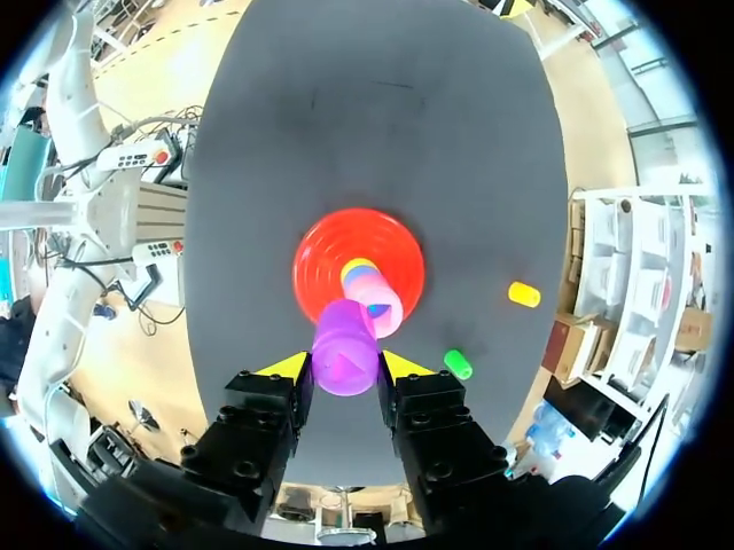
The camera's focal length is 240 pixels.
**Question:** What is the distance between the camera and point [212, 227] in millimetres?
**Answer:** 307 mm.

**Question:** If you measured from the camera, would point [559, 292] or point [295, 379] be closer?
**Answer:** Point [295, 379].

**Question:** point [405, 252] further than 500 mm from cam
(yes/no)
**Answer:** No.

**Question:** Point [342, 240] — depth in millimetres?
**Answer:** 289 mm.

**Question:** Report the depth value at point [395, 266]. Report lengths in millimetres.
**Answer:** 298 mm.

**Question:** Report the depth value at point [546, 178]. Report lengths in millimetres.
**Answer:** 306 mm.

**Question:** If you measured straight from point [546, 178] to point [212, 227] with a ruler, what would you get in millimetres?
**Answer:** 554 mm.

**Question:** Please compute the straight-line distance between point [405, 252] and point [342, 240]. Report lengths in millimetres.
**Answer:** 79 mm.

